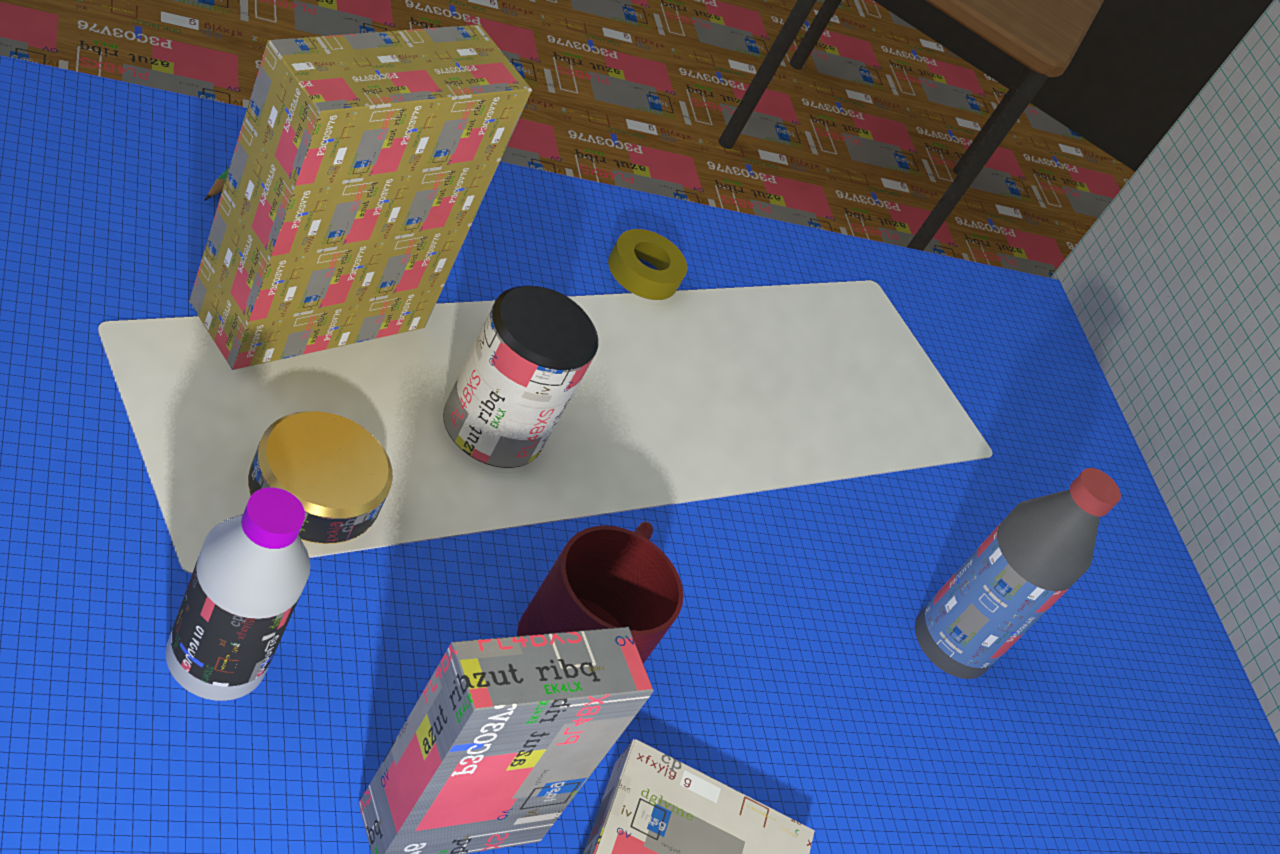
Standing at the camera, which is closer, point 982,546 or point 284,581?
point 284,581

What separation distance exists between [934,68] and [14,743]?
284.7 centimetres

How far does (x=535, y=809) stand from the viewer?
887 millimetres

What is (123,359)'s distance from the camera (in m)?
1.033

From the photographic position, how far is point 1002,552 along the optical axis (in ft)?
3.560

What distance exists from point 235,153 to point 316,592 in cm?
27.5

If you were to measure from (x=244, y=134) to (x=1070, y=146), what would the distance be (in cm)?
269.1

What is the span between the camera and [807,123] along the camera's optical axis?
9.903 feet

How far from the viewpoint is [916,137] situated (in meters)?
3.149

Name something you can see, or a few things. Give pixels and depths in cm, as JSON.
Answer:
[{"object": "box", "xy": [503, 741], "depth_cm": 80.4}, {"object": "mug", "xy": [608, 588], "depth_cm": 104.3}]

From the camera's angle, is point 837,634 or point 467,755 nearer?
point 467,755

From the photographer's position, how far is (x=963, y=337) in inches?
56.49

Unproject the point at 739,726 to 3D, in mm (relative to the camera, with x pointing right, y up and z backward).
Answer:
(64, -193, -1043)

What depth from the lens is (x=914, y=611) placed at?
117.9 centimetres

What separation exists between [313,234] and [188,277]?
150 millimetres

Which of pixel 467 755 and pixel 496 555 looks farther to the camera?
pixel 496 555

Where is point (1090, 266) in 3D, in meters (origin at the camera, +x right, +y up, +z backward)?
(0.425, 0.151, -1.526)

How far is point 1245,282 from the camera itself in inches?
52.89
